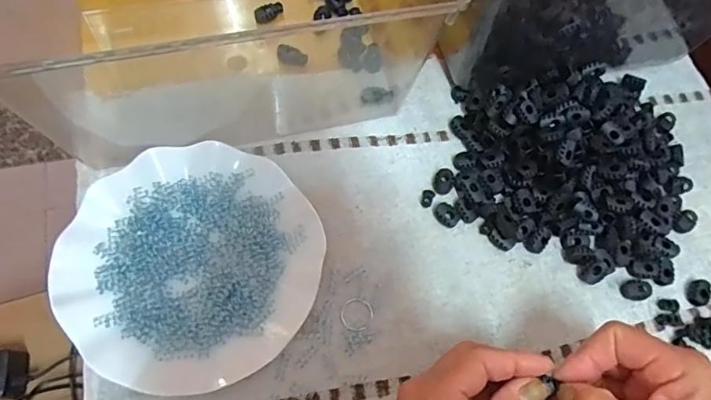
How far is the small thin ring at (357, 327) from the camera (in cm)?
36.9
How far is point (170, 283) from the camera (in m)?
0.345
